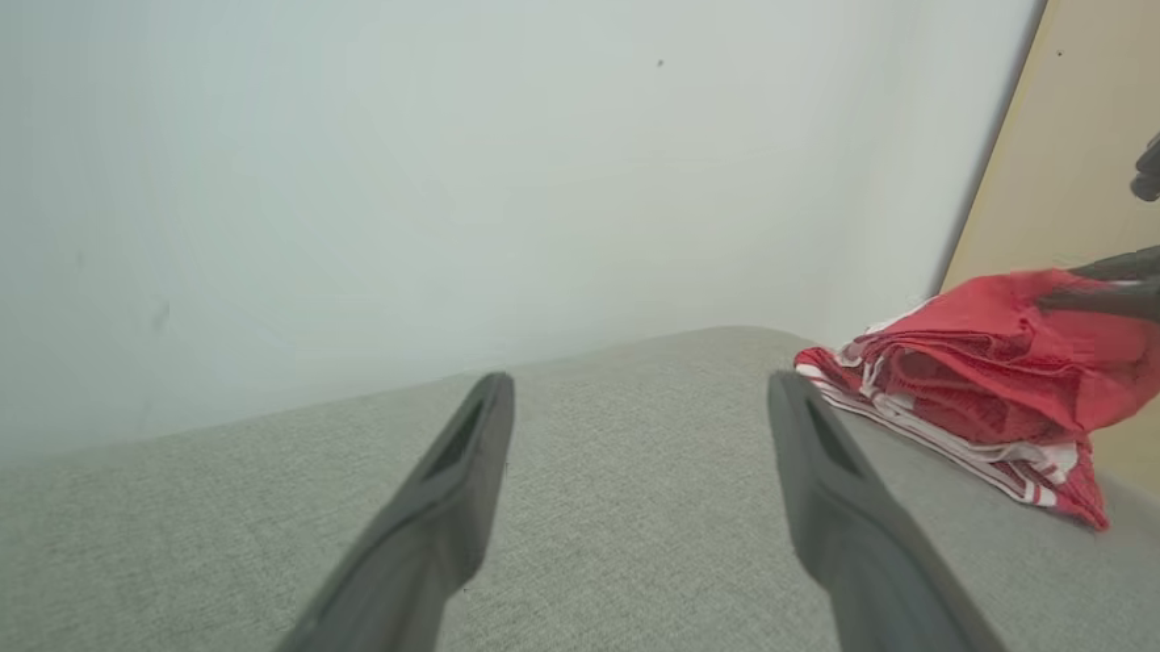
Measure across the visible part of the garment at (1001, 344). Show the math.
Real span ~ 12.4 cm
Endpoints: (944, 455), (1039, 271)
Span in pixels = sqrt((1039 - 944)**2 + (455 - 271)**2) = 207 px
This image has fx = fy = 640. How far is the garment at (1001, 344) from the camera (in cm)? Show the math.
Distance from the camera = focal length * real span / span in pixels = 640 * 12.4 / 207 = 38.3 cm
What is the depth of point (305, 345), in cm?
44.7
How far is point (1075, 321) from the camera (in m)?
0.355
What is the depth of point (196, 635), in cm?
16.9
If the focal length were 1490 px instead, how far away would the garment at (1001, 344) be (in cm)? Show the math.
Distance from the camera = focal length * real span / span in pixels = 1490 * 12.4 / 207 = 89.3 cm
